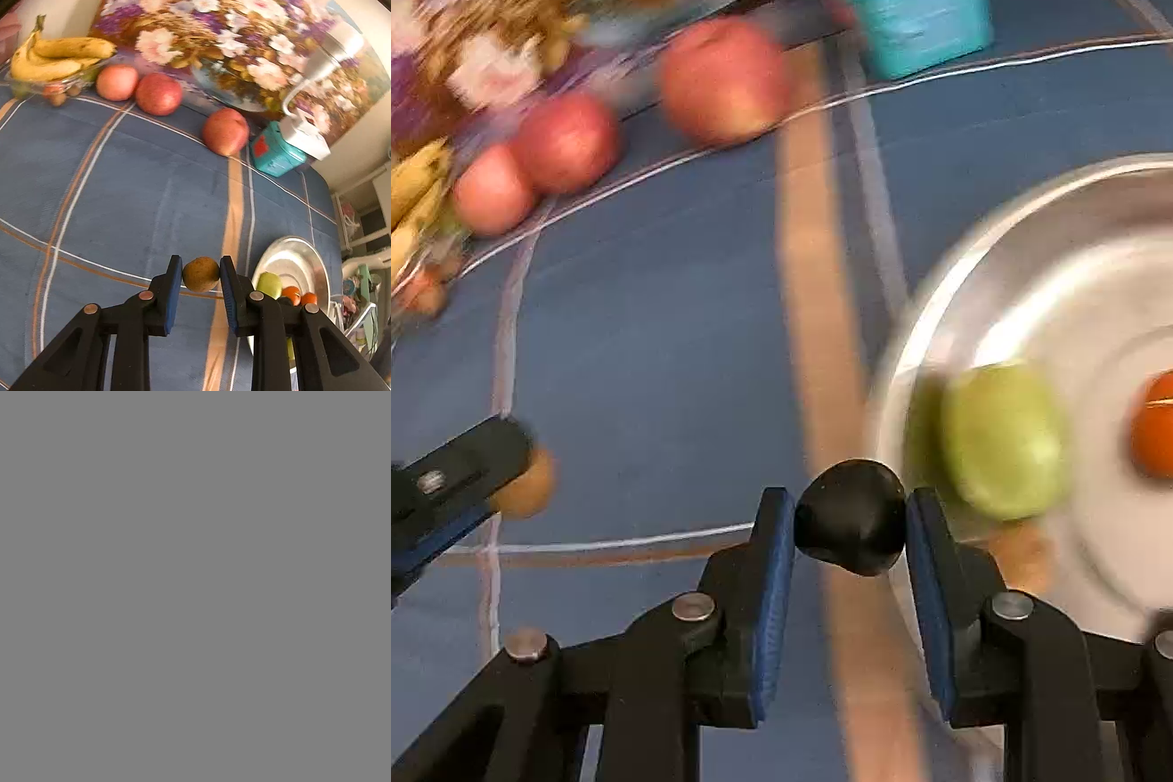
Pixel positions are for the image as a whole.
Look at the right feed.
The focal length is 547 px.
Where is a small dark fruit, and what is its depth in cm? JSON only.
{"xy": [851, 528], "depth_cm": 11.6}
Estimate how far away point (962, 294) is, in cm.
18.8
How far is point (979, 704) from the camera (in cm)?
6.5
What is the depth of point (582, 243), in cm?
31.0
